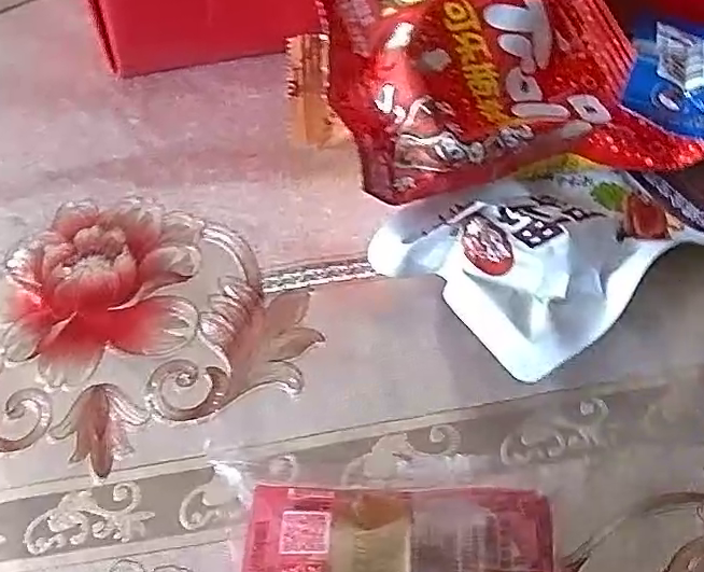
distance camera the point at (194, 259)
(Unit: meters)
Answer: Roughly 0.204 meters
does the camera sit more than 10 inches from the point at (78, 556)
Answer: Nope
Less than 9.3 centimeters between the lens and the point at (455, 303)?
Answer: Nope
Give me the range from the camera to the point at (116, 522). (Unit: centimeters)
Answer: Roughly 16.3 centimeters
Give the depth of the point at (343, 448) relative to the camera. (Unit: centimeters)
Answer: Roughly 17.3 centimeters
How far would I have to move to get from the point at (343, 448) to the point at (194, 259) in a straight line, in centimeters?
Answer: Roughly 6.5 centimeters
